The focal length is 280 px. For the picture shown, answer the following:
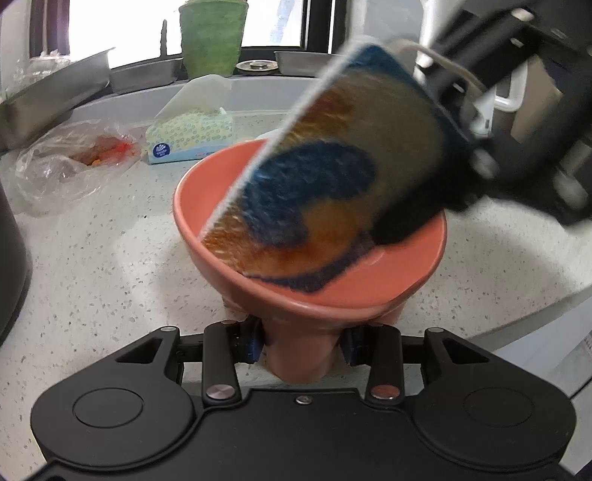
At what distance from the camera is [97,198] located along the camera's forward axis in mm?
279

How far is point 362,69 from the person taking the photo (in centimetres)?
5.5

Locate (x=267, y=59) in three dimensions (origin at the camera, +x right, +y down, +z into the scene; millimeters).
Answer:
(-65, -392, 506)

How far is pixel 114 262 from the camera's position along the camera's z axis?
19.6 cm

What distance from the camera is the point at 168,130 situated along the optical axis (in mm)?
333

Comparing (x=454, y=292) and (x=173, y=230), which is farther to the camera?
(x=173, y=230)

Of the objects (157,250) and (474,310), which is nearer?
(474,310)

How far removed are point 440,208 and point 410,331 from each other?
4.32 inches

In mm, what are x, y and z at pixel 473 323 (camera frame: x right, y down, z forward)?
(126, 59, 163)

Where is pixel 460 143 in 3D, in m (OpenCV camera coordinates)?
(0.048, -0.029, 0.068)

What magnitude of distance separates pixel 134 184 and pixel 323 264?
30.9 cm

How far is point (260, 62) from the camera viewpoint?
450mm

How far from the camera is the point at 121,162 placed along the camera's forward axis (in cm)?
35.4

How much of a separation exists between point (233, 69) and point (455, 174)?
18.84 inches

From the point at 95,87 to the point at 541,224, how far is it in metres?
0.810

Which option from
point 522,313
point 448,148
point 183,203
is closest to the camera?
point 448,148

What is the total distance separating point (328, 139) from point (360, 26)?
47.9 centimetres

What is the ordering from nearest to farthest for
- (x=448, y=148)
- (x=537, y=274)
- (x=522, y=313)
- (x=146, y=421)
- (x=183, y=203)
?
(x=146, y=421) < (x=448, y=148) < (x=183, y=203) < (x=522, y=313) < (x=537, y=274)

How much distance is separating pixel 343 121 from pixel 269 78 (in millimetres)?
418

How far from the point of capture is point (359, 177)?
0.253 feet

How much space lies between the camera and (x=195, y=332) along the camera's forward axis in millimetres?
154

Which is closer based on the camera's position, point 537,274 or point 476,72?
point 476,72

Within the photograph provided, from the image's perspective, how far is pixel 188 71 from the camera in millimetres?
397
